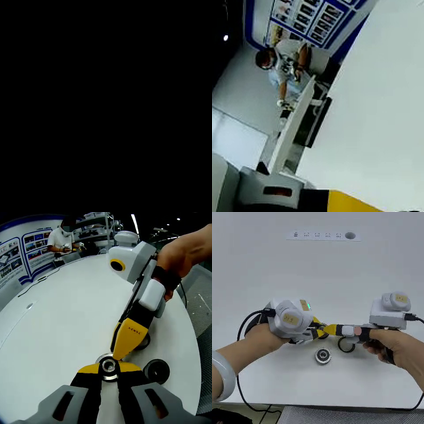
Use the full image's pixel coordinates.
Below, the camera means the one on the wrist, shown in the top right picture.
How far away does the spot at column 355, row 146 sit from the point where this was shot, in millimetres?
316
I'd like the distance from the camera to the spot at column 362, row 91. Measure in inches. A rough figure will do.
16
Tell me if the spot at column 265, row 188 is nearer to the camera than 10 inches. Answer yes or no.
yes
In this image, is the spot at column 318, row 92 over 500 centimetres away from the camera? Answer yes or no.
no
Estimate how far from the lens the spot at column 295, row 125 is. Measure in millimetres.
2151
